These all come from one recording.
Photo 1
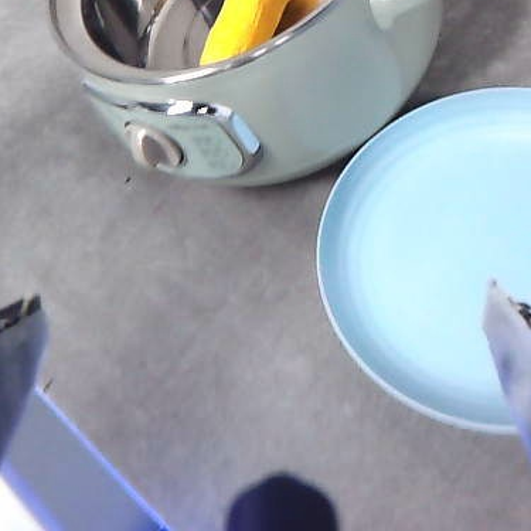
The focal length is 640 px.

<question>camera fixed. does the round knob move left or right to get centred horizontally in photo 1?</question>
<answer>right</answer>
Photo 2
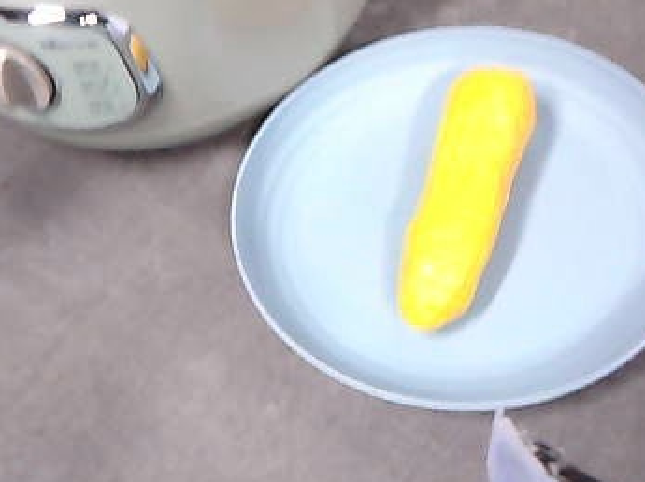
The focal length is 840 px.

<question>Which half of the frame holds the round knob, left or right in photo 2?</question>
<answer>left</answer>
